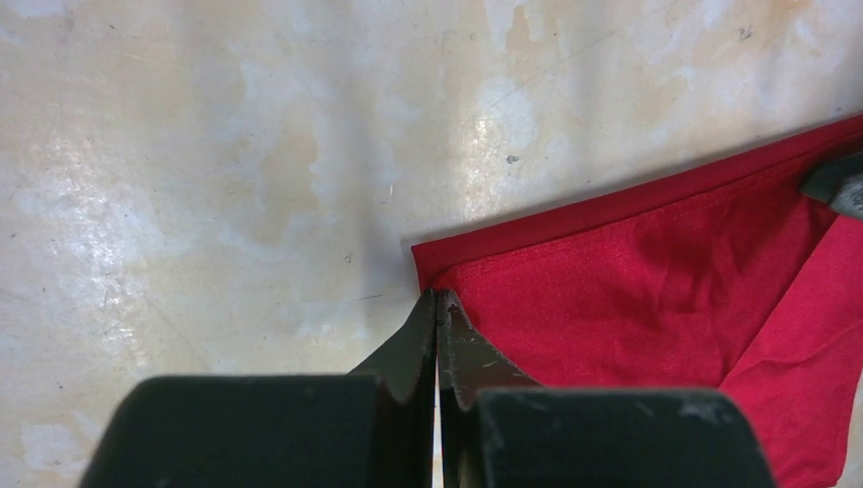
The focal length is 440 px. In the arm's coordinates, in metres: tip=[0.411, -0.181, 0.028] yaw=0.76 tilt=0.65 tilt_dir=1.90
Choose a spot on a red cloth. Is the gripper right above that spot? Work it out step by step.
Red cloth: pixel (675, 284)
Going straight down, the gripper lands at: (432, 293)
Offset right in the picture ≈ 0.106 m
Offset up in the picture ≈ -0.007 m, ignoring height (the point only appears above the landing spot because of the viewpoint)
Picture right, in the arm's axes = (cos(yaw), sin(yaw)) = (cos(0.76), sin(0.76)) = (0.725, 0.689)
Picture up, in the arm's axes = (-sin(yaw), cos(yaw)) = (-0.689, 0.725)
Move = offset right * picture right + offset up * picture up = 0.106 * (0.725, 0.689) + (-0.007) * (-0.689, 0.725) = (0.082, 0.068) m
New position = tip + move = (0.411, -0.181) + (0.082, 0.068) = (0.493, -0.113) m
Distance to move = sqrt(0.082^2 + 0.068^2) = 0.107 m
Lined up (within 0.02 m)? 0.107 >= 0.02, so no
